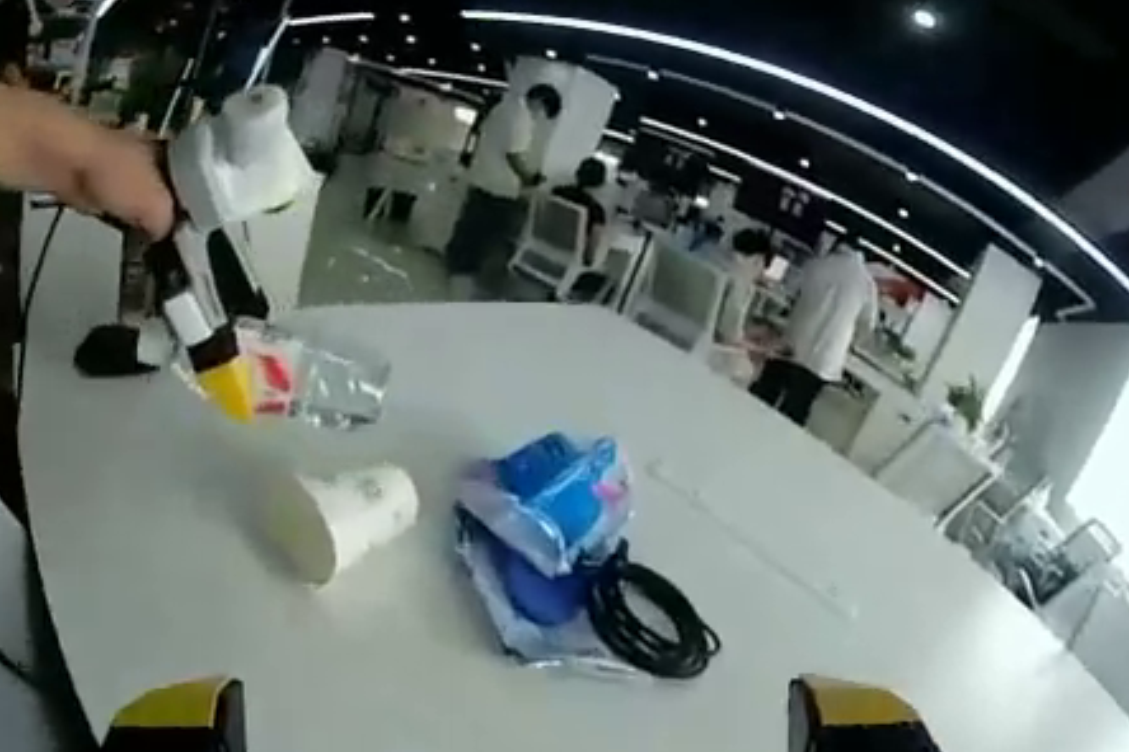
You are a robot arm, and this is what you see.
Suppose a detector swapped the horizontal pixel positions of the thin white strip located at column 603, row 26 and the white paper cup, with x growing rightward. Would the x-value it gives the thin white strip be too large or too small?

Too small.

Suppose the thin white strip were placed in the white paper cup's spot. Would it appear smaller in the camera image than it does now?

No.

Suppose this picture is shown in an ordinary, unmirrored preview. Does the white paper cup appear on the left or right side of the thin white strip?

Left.

